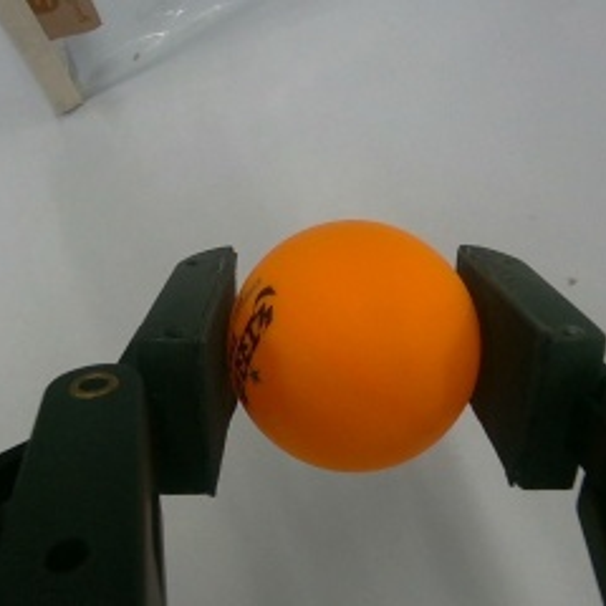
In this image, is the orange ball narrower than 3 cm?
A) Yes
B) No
B
